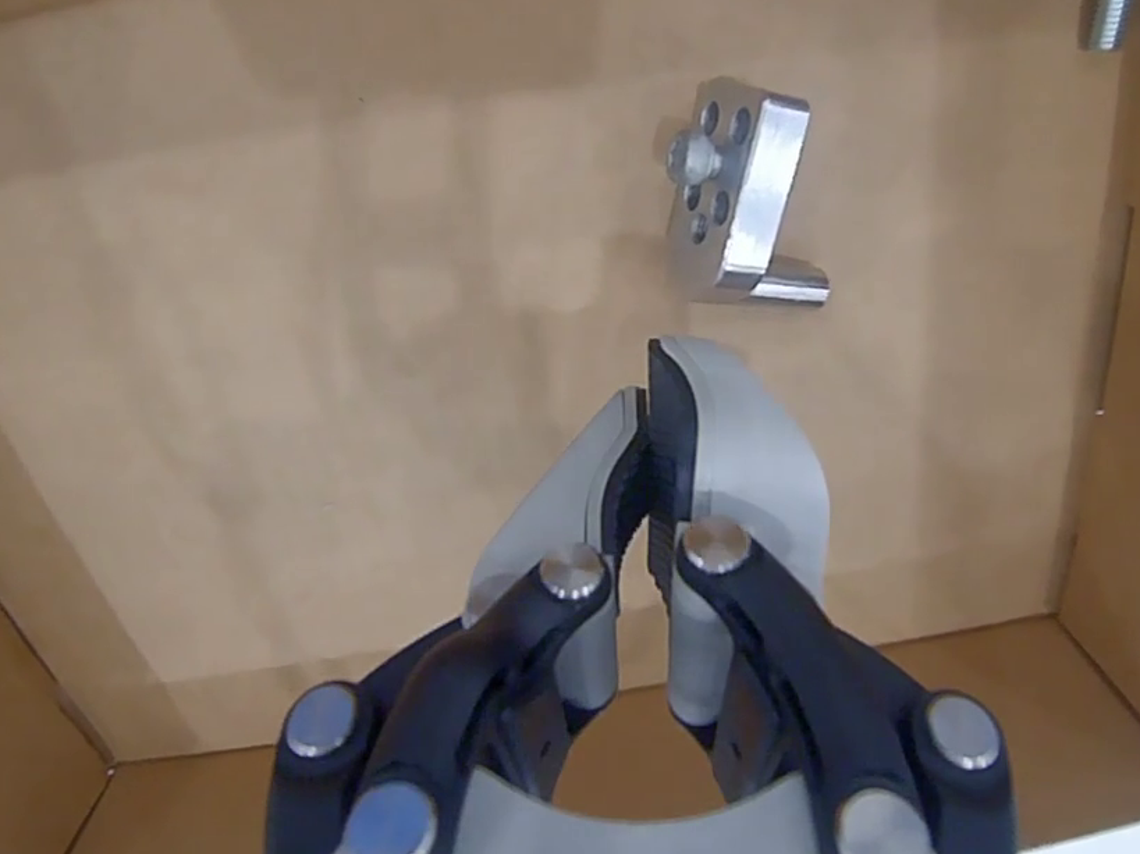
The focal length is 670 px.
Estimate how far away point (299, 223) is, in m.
0.137
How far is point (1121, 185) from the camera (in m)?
0.153
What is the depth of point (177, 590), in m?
0.170
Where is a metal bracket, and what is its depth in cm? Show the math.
Position in the image: (734, 162)
Opposite edges: (748, 85), (748, 298)
Apparent size = 298 - 85 = 213 px
True size ≈ 3.9 cm
Depth = focal length * true size / apparent size = 670 * 3.9 / 213 = 12.3 cm
